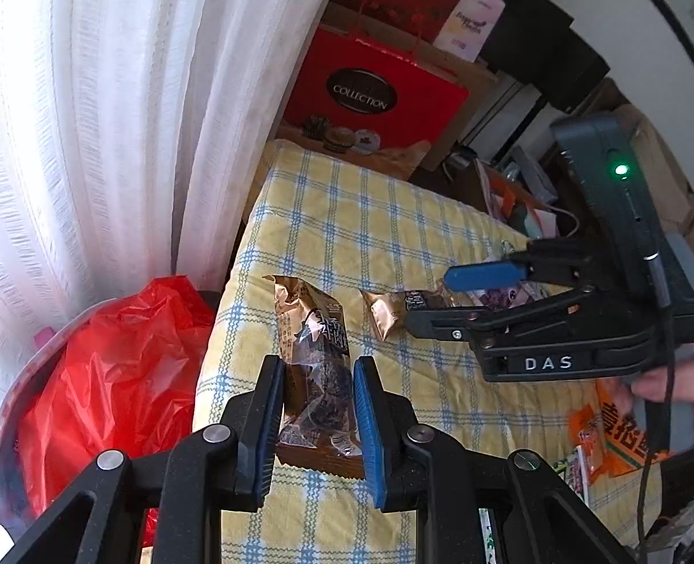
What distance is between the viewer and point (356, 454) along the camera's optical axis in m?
0.106

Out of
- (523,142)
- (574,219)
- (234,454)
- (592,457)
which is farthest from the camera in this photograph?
(523,142)

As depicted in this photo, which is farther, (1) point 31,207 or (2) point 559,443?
(2) point 559,443

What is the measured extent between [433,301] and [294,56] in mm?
197

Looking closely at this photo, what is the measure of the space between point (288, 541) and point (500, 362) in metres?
0.138

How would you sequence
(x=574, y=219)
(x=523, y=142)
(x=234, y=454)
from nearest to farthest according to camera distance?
(x=234, y=454)
(x=574, y=219)
(x=523, y=142)

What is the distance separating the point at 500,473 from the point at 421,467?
20mm

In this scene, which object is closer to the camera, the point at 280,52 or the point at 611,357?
the point at 611,357

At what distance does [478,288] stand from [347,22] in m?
0.497

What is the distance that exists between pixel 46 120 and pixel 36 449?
0.255 meters

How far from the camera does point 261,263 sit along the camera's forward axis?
9.16 inches

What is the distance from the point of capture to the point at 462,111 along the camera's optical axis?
0.615 meters

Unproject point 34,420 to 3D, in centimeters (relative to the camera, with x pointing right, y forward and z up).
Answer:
(-26.0, 19.2, -12.0)

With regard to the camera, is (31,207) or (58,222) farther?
(58,222)

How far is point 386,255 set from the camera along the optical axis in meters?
0.285

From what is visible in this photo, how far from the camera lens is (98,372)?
22.7 centimetres

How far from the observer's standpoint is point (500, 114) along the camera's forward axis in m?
0.950

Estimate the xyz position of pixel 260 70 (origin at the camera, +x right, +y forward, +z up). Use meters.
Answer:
(-0.054, 0.196, 0.138)

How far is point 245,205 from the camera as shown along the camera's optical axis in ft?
1.011

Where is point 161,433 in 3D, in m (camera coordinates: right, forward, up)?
(-0.148, 0.239, -0.125)

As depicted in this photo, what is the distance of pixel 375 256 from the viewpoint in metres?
0.280

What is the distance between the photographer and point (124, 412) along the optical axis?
226mm

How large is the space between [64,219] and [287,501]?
26.8 centimetres
